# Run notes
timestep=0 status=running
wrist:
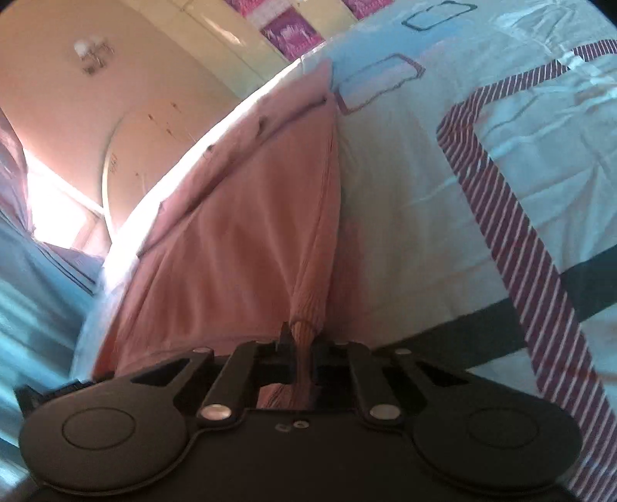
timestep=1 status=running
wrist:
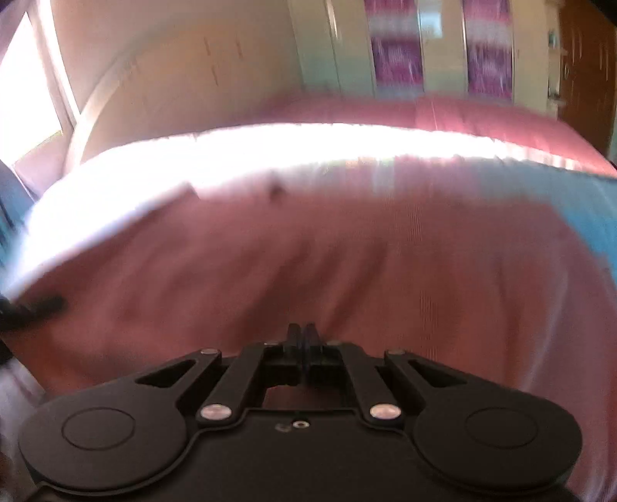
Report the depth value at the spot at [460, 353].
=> It's 14.7 cm away.
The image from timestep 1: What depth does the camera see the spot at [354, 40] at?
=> I'd estimate 170.5 cm.
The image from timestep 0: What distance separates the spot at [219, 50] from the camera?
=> Around 200.4 cm.
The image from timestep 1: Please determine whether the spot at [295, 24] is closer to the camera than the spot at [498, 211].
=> no
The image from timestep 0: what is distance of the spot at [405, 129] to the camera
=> Approximately 21.3 cm.
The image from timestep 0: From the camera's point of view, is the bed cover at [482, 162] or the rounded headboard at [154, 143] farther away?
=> The rounded headboard is further away.
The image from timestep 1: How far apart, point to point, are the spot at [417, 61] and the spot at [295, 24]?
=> Straight line: 99.7 cm.
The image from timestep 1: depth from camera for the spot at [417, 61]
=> It's about 168.5 cm away.
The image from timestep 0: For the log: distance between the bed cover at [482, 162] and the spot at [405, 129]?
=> 8.6 cm
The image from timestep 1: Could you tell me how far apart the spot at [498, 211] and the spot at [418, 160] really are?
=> Close to 12.5 cm.
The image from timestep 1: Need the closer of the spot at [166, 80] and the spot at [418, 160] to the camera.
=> The nearer one is the spot at [418, 160].
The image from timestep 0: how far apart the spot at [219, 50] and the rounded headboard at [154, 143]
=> Straight line: 137.3 cm.
